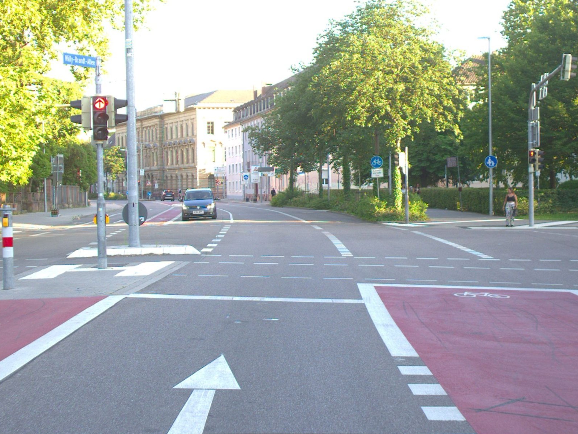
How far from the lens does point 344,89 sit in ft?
186

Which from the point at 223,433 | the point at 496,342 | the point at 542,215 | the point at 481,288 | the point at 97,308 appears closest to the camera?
the point at 223,433

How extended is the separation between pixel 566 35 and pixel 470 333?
48.9m

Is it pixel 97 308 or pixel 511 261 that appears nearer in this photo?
pixel 97 308

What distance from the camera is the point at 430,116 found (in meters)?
54.2

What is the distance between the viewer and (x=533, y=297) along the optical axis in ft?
60.5

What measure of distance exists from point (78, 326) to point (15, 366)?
296 centimetres

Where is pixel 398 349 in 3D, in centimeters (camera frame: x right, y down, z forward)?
(105, 126, 1193)

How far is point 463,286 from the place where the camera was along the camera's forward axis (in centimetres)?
1966

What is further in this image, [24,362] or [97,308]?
[97,308]

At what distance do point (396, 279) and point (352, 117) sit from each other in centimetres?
3750

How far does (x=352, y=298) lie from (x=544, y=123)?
3395 centimetres

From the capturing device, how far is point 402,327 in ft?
45.4

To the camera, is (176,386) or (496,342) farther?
(496,342)

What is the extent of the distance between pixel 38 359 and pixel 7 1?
31.4 metres

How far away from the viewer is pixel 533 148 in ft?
196

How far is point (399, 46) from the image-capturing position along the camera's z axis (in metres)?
53.9

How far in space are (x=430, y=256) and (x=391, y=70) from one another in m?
28.9

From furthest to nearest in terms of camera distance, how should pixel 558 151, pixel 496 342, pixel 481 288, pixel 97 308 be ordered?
pixel 558 151 > pixel 481 288 > pixel 97 308 > pixel 496 342

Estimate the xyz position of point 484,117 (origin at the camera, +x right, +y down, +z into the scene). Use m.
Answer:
(10.73, -5.43, 67.96)

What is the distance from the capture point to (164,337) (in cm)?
1247

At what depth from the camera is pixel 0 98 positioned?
143 feet

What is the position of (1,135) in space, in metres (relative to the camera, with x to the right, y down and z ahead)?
(-11.91, -3.37, 51.29)
